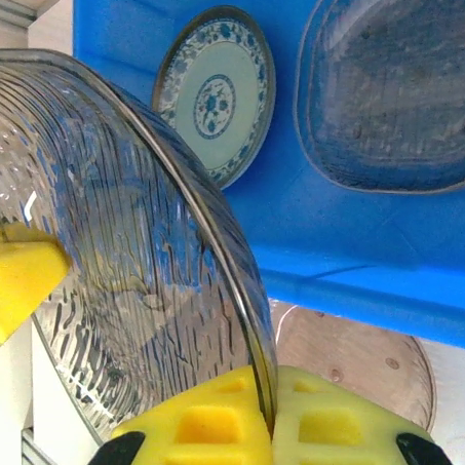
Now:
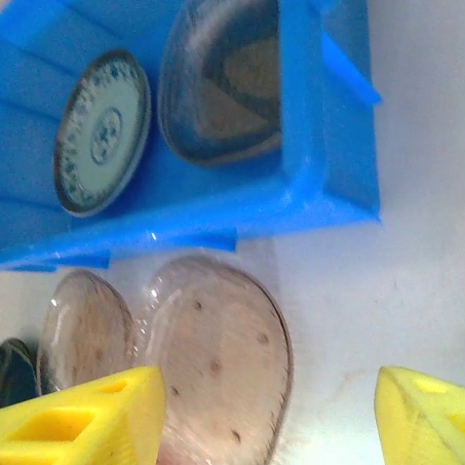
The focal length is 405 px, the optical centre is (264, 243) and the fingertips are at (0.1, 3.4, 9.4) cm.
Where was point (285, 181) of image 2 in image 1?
out of view
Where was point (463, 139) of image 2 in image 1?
out of view
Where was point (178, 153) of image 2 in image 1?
[317, 166]
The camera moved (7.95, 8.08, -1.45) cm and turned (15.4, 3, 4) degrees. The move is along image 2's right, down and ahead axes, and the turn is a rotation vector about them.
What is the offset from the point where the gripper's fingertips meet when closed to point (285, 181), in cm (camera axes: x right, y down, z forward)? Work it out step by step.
Match in image 1: out of view, so can't triangulate
Depth ≈ 13.5 cm
Right of the camera = (x - centre x) × depth / focal length = (285 - 264) × 13.5 / 405 = 0.7 cm
Down from the camera = (y - centre y) × depth / focal length = (181 - 243) × 13.5 / 405 = -2.1 cm
From the fingertips = (right, down, depth) - fingertips = (0.7, -2.1, 13.5) - (0.1, 3.4, 9.4) = (0.6, -5.5, 4.1) cm
Between the fingers? no
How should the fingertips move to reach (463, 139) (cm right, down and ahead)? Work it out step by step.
Match in image 1: out of view, so can't triangulate
Depth ≈ 19.5 cm
Right of the camera ≈ 9.7 cm
Down from the camera ≈ -5.1 cm
From the fingertips = (right, down, depth) - fingertips = (9.7, -5.1, 19.5) - (0.1, 3.4, 9.4) = (9.6, -8.5, 10.1) cm
Between the fingers? no
